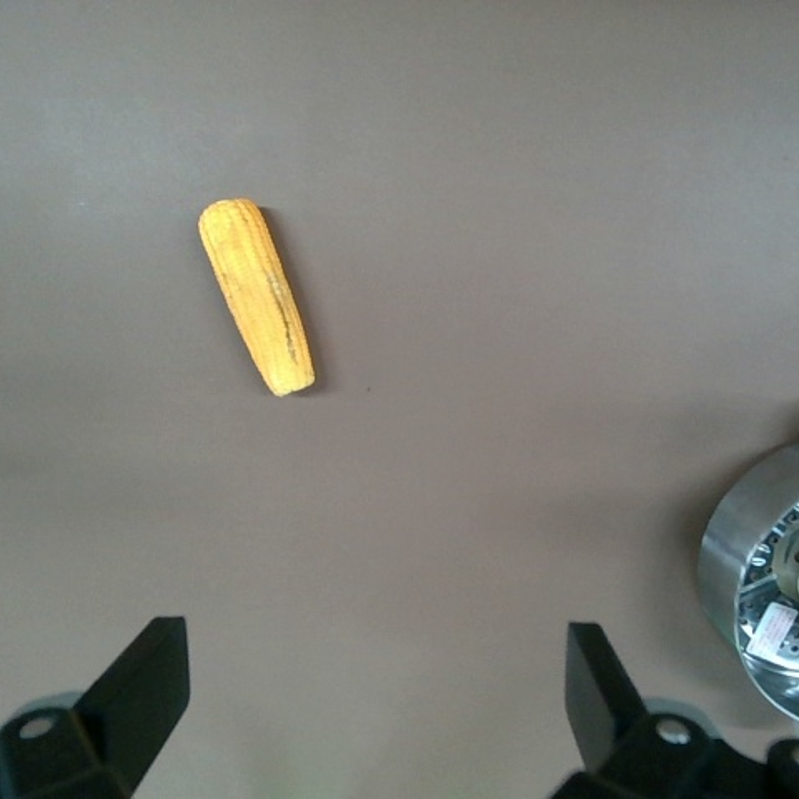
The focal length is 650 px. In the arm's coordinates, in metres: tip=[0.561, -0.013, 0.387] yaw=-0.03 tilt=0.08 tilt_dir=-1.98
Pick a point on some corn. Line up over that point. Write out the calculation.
Corn: pixel (233, 232)
Going straight down, the gripper lands at: (420, 387)
Error right in the image ≈ -0.136 m
Error up in the image ≈ 0.125 m
Image right, in the arm's axes = (cos(yaw), sin(yaw)) = (cos(-0.03), sin(-0.03)) = (1.000, -0.030)
Image up, in the arm's axes = (-sin(yaw), cos(yaw)) = (0.030, 1.000)
Move = error right * image right + error up * image up = -0.136 * (1.000, -0.030) + 0.125 * (0.030, 1.000) = (-0.132, 0.129) m
Target = tip + move = (0.561, -0.013) + (-0.132, 0.129) = (0.429, 0.116) m
Length of the move = sqrt((-0.132)^2 + 0.129^2) = 0.185 m
Lined up already (within 0.02 m)? 0.185 >= 0.02, so no
